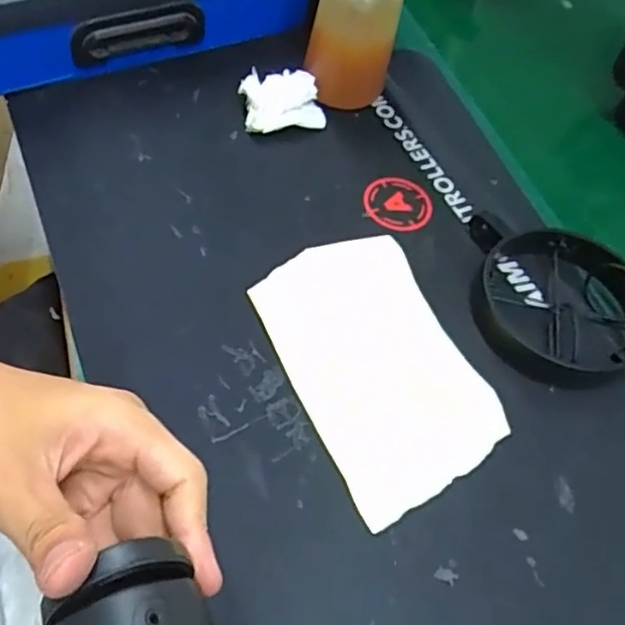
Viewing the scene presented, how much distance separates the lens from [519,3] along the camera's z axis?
81.7cm

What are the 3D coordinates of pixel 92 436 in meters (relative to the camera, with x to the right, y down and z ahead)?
(-0.086, 0.048, 0.232)

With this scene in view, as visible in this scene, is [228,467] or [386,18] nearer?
[228,467]

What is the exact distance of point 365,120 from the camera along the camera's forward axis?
49.2 centimetres

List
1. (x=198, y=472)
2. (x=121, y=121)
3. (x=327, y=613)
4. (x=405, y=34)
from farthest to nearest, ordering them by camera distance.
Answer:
(x=405, y=34)
(x=121, y=121)
(x=327, y=613)
(x=198, y=472)

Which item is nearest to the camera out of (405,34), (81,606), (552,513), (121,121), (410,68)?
(81,606)

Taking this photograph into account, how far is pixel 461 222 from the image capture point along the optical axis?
0.440 metres

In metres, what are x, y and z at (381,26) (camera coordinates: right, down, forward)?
(0.049, -0.207, 0.432)

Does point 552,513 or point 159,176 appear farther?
point 159,176

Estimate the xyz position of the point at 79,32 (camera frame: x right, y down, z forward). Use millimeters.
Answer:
(-177, -213, 428)

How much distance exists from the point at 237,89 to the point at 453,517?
13.41 inches

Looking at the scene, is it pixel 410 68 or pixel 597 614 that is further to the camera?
pixel 410 68

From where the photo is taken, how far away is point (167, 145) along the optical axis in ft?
1.449

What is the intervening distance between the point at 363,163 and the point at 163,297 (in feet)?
0.626

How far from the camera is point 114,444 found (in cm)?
23.6

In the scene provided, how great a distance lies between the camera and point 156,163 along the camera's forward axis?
0.430 metres

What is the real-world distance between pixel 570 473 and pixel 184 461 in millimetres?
216

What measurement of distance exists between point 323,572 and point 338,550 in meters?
0.012

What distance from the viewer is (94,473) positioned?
0.829 ft

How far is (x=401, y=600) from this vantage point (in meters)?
0.305

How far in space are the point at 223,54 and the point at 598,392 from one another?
38.3 cm

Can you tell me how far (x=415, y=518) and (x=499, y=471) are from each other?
0.179 feet

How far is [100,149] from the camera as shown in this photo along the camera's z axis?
0.429 meters
